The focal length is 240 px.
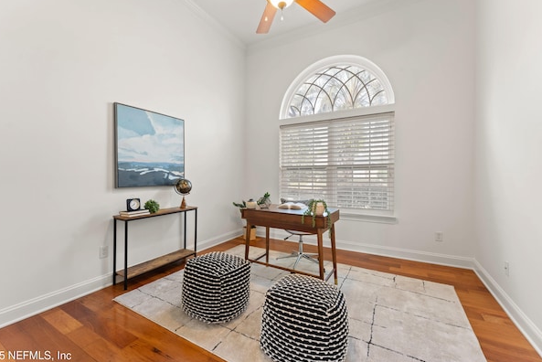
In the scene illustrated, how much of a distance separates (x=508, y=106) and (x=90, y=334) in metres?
3.93

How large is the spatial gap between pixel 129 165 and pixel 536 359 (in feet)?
12.2

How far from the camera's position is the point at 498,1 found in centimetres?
237

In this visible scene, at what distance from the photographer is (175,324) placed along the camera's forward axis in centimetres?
187

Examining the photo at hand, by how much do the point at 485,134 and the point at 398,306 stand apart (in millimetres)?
2100

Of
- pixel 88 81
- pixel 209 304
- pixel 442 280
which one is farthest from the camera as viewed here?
pixel 442 280

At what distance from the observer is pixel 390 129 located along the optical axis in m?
3.47

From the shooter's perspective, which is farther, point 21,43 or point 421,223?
point 421,223

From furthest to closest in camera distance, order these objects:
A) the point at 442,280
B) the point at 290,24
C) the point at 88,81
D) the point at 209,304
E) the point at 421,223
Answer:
the point at 290,24 → the point at 421,223 → the point at 442,280 → the point at 88,81 → the point at 209,304

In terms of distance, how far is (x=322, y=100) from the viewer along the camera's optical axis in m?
4.06

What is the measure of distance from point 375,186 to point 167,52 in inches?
137

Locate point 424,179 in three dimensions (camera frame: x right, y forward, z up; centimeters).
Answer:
(206, 327, 2)

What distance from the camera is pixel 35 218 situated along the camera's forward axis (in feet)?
6.53

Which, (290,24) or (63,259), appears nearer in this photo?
(63,259)

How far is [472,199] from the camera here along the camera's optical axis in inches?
120

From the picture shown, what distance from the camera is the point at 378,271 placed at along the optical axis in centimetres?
296

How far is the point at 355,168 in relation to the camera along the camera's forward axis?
12.2ft

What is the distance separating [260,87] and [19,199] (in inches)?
147

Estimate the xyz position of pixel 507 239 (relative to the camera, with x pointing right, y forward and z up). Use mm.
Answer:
(2121, 2211, -519)

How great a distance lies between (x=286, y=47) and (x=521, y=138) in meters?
3.49

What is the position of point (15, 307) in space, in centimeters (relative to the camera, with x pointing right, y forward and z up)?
(-207, 188, -103)

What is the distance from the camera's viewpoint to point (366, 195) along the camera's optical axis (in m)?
3.66
